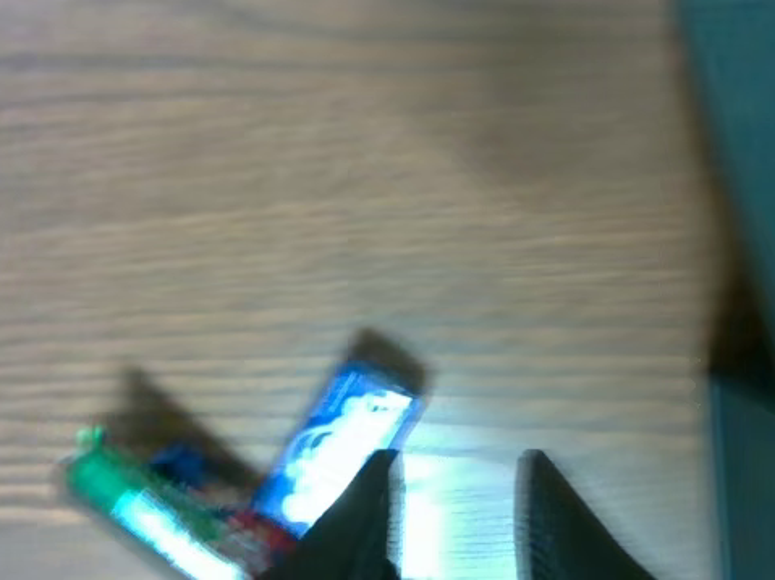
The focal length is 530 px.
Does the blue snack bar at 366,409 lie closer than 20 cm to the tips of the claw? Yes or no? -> yes
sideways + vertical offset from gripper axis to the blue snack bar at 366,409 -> 3.8 cm left and 7.2 cm down
